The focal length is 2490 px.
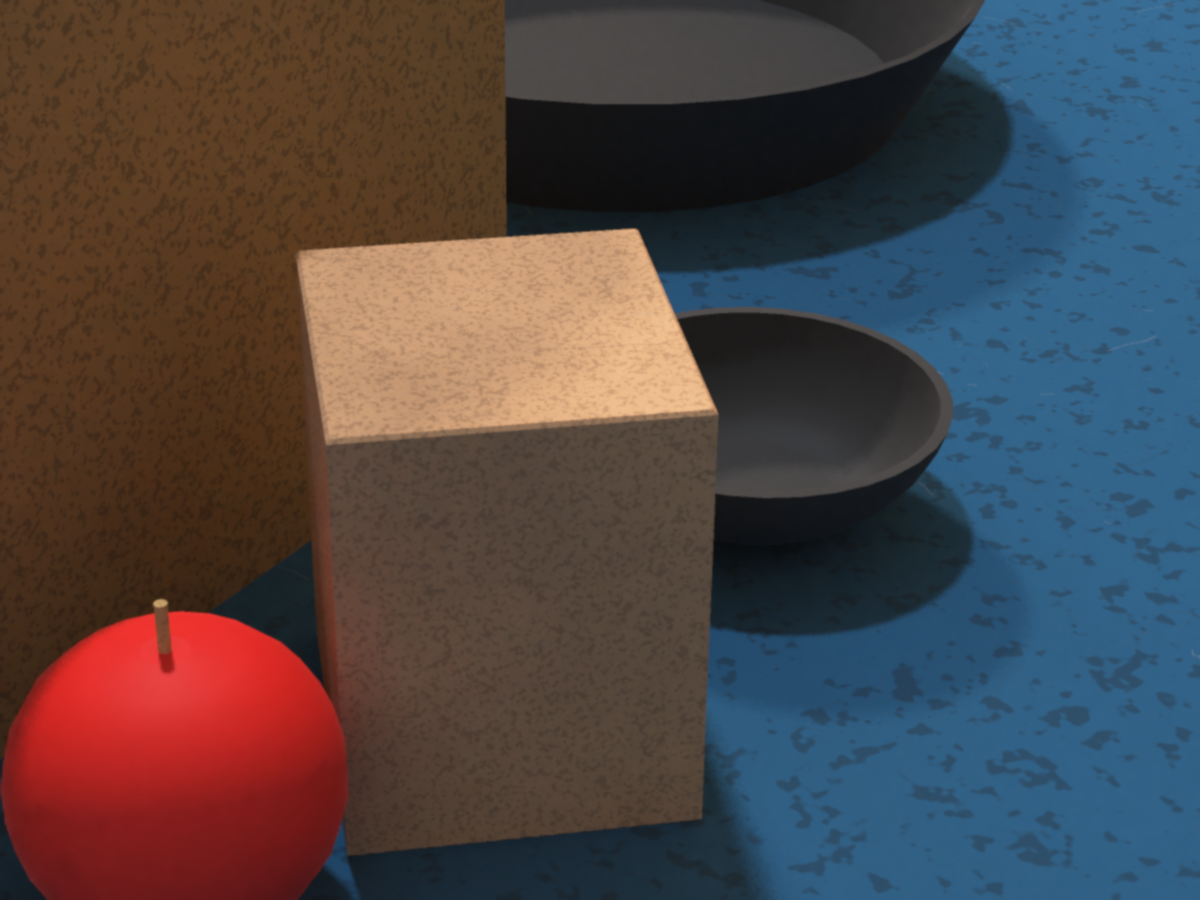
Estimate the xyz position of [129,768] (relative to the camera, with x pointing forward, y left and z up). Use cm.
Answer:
(43.4, 8.2, -5.6)

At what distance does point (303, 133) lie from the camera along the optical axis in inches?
21.36

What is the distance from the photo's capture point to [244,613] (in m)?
0.56

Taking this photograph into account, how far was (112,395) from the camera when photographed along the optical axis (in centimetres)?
51.4

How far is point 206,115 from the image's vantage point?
51.3 cm

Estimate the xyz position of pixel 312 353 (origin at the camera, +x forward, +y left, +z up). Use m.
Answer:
(0.472, 0.055, 0.018)

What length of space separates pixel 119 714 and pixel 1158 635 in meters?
0.24

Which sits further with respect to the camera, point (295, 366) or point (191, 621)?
point (295, 366)

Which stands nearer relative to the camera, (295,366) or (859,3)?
(295,366)

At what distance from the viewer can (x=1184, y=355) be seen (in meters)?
0.68

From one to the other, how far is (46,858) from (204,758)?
3.5 centimetres

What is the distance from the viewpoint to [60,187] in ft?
1.58

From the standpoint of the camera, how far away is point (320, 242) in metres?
0.56

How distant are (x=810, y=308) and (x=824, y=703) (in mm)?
187

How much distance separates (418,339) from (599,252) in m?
0.05

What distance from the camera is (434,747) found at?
0.48 meters

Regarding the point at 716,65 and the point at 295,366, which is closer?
the point at 295,366
